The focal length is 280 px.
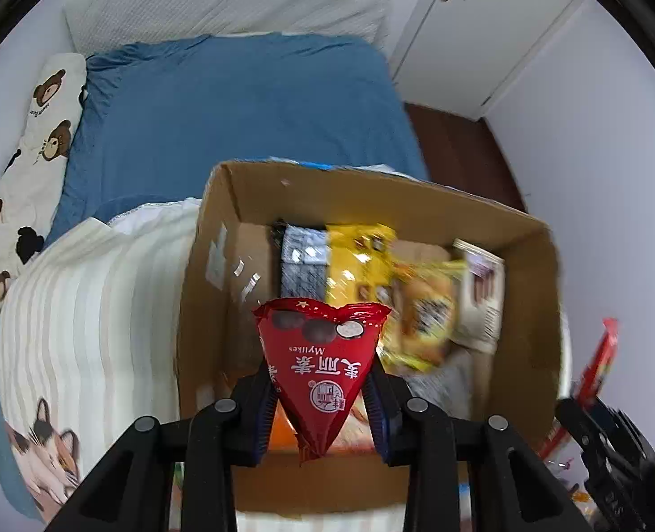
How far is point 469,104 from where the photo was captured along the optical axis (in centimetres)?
161.5

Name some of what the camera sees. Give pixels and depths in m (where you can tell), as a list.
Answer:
- yellow packet (356, 263): 0.241 m
- cream striped blanket (93, 291): 0.219 m
- open cardboard box (360, 187): 0.201 m
- red triangular chocolate packet (320, 357): 0.085 m
- dark grey packet (304, 263): 0.236 m
- bear-print pillow (34, 156)

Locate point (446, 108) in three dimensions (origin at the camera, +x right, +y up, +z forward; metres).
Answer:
(0.860, 1.163, 1.688)

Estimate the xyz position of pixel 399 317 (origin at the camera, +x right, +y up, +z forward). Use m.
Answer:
(0.063, -0.045, 0.238)

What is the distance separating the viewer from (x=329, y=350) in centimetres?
8.7

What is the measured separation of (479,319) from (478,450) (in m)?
0.220

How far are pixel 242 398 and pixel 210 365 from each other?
130mm

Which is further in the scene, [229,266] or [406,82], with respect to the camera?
[406,82]

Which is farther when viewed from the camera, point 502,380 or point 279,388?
point 502,380

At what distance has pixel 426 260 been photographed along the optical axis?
0.268 metres

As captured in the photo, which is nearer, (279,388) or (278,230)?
(279,388)

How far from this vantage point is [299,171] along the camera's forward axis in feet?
0.613

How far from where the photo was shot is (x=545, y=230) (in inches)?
8.58

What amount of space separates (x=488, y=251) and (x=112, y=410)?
440mm

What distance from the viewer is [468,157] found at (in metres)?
1.604

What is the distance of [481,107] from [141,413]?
7.778 ft

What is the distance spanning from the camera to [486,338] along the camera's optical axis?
25.2cm

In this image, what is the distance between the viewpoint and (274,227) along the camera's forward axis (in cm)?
25.5
